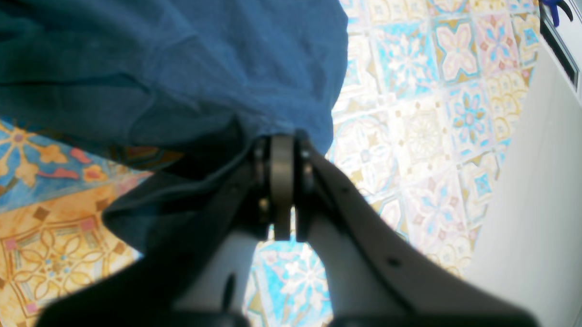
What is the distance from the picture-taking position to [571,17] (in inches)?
19.11

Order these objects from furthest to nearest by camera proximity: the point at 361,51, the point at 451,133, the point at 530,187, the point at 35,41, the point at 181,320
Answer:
the point at 530,187 → the point at 451,133 → the point at 361,51 → the point at 35,41 → the point at 181,320

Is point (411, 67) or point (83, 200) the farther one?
point (411, 67)

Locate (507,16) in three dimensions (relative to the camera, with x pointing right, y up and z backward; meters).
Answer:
(0.330, 0.225, -0.401)

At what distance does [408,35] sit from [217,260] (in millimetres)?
344

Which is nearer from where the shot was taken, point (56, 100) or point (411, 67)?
point (56, 100)

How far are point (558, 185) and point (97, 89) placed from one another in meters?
0.65

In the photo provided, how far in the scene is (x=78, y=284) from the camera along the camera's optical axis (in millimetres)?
178

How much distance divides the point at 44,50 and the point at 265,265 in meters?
0.22

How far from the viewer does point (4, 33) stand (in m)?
0.15

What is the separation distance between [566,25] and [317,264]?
0.64 m

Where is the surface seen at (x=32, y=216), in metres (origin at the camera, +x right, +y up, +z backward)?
(-0.171, -0.035, -0.169)

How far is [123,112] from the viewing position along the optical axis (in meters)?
0.17

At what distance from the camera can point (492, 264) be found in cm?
36.6

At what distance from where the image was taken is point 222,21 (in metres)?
0.20

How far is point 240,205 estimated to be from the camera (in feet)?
0.25

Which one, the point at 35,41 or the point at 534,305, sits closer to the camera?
the point at 35,41

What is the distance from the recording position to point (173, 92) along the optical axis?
175mm

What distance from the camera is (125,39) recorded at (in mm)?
165

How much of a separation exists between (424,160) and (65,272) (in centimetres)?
35.2

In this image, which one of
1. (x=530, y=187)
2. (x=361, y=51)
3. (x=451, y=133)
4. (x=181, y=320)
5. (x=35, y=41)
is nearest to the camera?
(x=181, y=320)

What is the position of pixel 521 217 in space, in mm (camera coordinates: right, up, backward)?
(349, -82, -400)

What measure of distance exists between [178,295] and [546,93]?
612 mm
